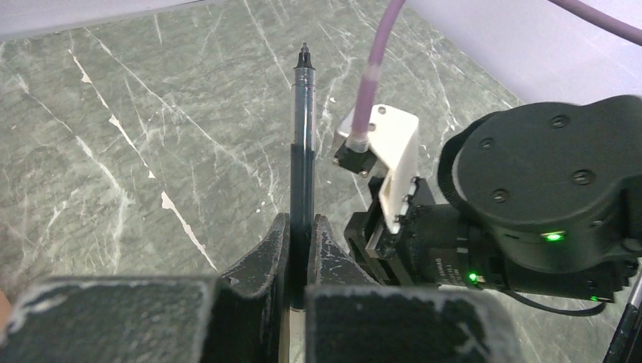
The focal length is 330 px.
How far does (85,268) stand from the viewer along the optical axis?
0.924 ft

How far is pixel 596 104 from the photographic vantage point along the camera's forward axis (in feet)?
0.408

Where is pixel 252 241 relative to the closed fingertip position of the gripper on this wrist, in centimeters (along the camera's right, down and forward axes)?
(-6.3, 4.2, 18.3)

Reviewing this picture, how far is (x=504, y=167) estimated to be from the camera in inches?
5.27

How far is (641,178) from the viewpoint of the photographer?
0.358 feet

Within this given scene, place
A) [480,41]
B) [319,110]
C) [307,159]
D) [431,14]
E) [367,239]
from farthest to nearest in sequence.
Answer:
[431,14], [480,41], [319,110], [367,239], [307,159]

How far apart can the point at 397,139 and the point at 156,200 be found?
0.836 feet

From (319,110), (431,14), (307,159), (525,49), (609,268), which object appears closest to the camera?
(307,159)

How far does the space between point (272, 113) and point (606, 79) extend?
1.831 ft

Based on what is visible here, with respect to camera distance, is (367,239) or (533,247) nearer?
(533,247)

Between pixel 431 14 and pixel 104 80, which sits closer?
pixel 104 80

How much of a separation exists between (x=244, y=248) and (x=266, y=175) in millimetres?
90

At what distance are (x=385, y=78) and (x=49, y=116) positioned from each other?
1.469 feet

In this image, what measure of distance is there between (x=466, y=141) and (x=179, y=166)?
0.301 m

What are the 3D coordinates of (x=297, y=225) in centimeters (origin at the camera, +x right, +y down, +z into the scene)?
(-0.8, 1.6, 12.2)

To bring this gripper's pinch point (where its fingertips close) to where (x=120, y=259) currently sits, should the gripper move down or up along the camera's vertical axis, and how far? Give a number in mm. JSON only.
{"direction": "down", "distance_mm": 51}

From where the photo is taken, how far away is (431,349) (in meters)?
0.030

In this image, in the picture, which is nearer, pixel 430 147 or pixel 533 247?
pixel 533 247

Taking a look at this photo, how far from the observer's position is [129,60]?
1.357 ft

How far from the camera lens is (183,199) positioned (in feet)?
1.106

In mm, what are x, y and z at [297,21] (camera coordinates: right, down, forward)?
(-39, -274, 551)

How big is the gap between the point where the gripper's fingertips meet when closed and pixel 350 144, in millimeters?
65

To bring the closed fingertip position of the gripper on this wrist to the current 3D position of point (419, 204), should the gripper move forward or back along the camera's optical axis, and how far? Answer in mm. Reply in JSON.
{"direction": "forward", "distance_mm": 84}

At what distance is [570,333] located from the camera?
0.369m

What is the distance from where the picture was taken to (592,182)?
11.4 cm

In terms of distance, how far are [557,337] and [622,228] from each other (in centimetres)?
31.2

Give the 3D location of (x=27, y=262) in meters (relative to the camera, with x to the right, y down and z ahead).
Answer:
(-0.247, 0.067, 0.273)
